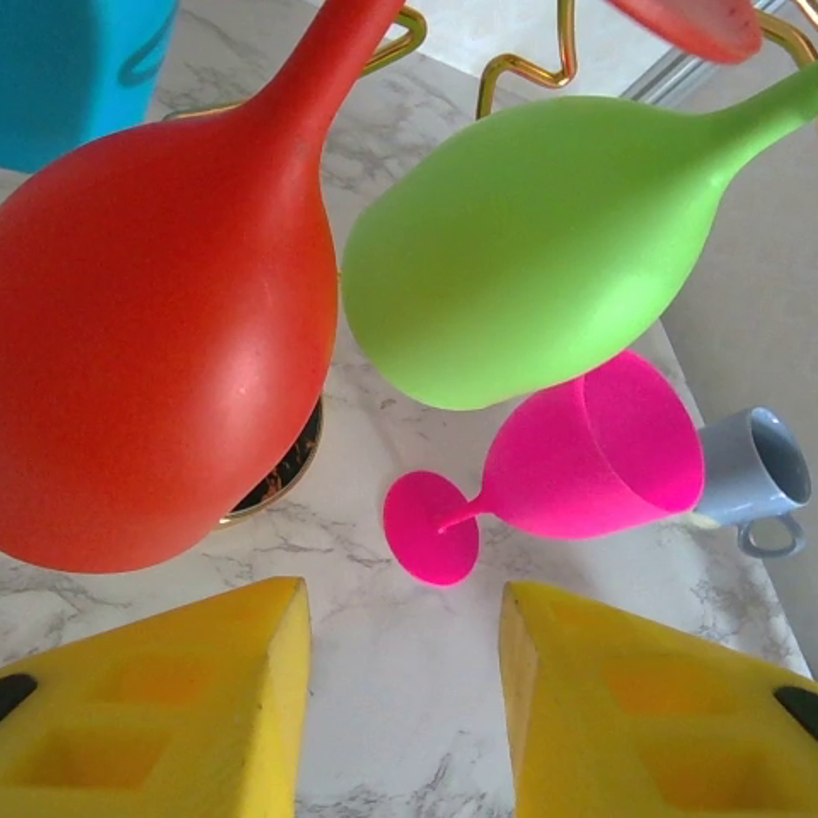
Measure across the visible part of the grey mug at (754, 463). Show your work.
Physical span ≈ 12.9 cm
Edges: (748, 554), (758, 407)
Span in the image = √((758 - 748)² + (554 - 407)²) = 147 px
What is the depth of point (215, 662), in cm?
6.8
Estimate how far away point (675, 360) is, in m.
0.724
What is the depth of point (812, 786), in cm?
5.1
